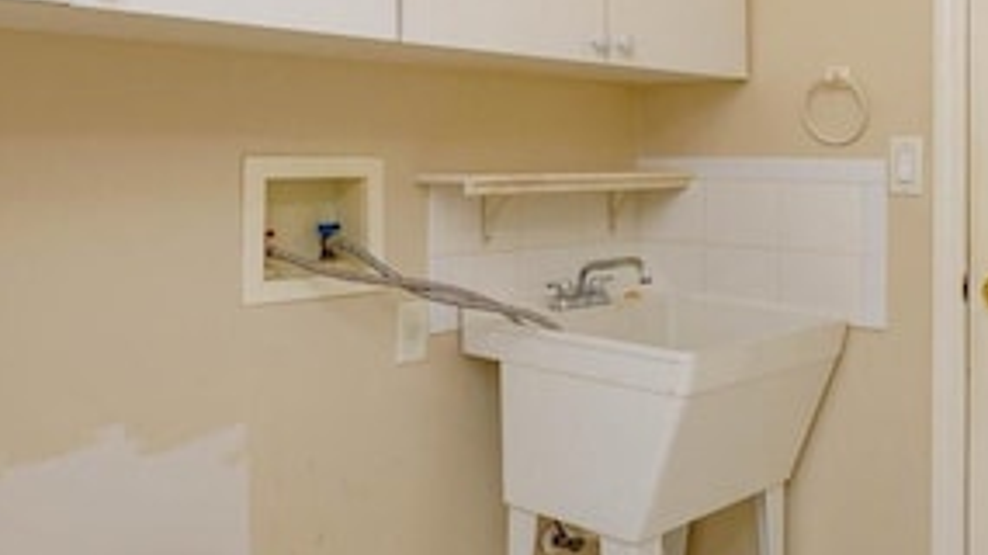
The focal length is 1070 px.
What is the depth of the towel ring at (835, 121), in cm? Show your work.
Endpoints: (835, 66), (835, 149)
Physical span ≈ 17.4 cm
Span in pixels = 149 − 66 = 83 px
Distance from the camera = focal length × physical span ÷ span in pixels = 1070 × 17.4 ÷ 83 = 224.3 cm
